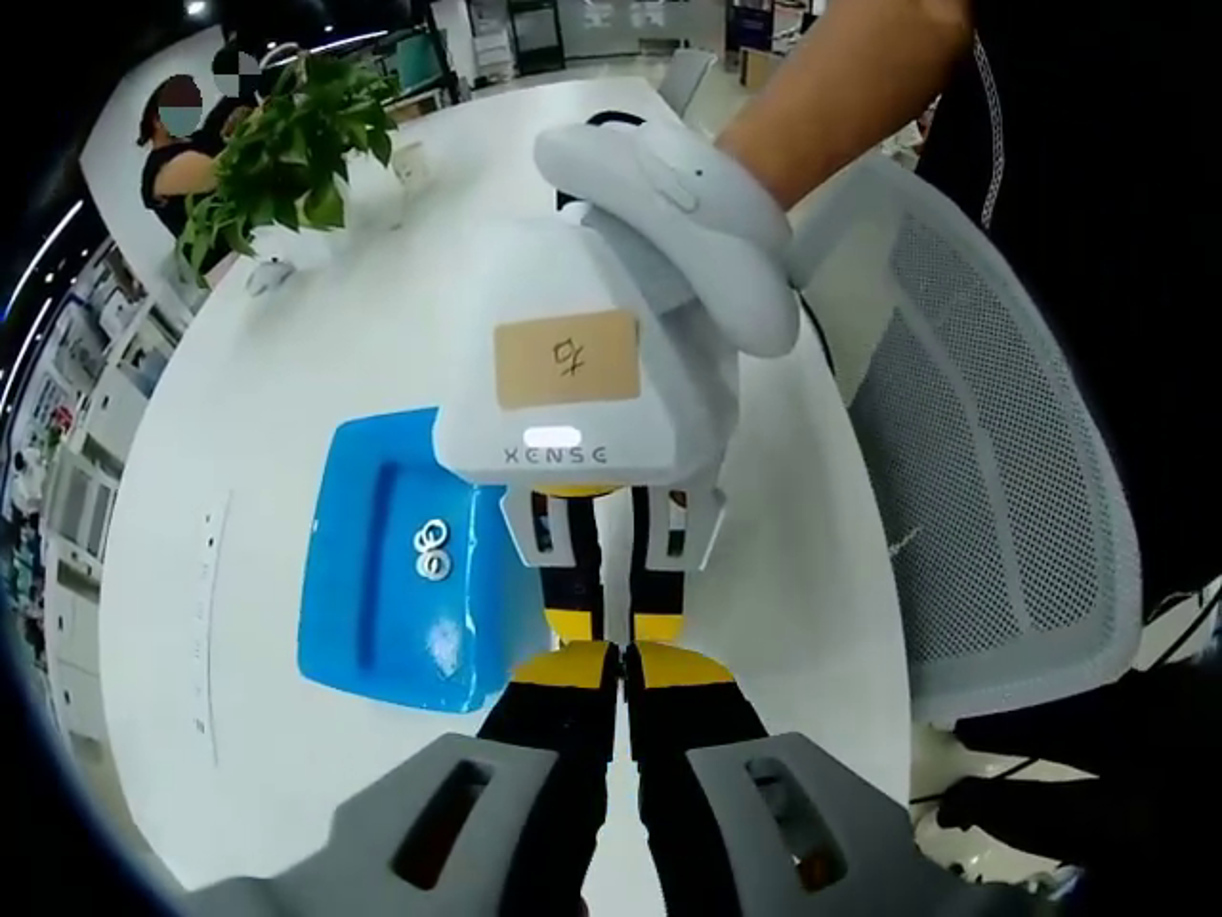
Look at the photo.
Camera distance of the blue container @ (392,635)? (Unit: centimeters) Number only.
20.9
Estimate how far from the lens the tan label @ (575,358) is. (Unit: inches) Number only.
2.6
